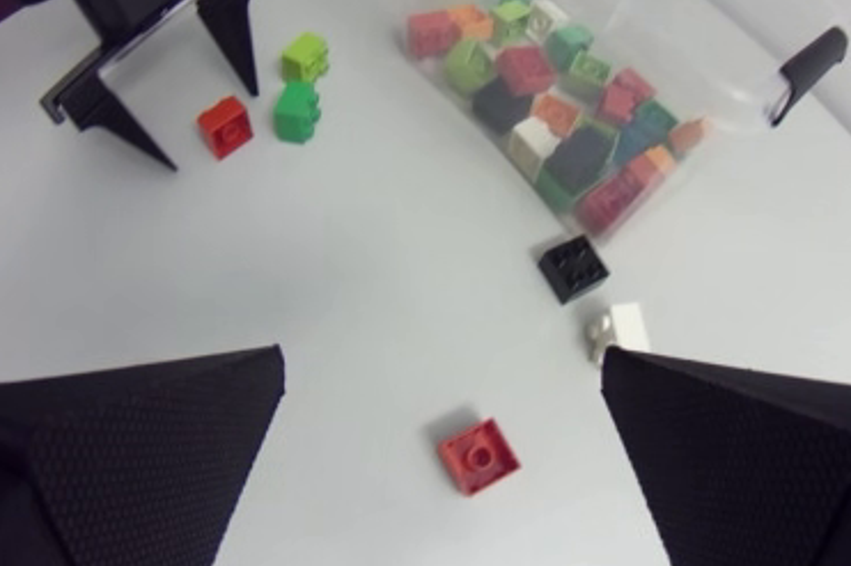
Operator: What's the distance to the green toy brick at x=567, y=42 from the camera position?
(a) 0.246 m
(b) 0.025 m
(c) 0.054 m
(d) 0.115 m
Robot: (a) 0.246 m
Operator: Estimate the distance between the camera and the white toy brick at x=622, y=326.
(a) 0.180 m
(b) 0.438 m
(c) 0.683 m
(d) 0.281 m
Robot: (d) 0.281 m
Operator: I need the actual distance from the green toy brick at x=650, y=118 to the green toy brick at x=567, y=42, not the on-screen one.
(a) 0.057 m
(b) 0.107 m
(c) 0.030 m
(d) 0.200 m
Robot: (a) 0.057 m
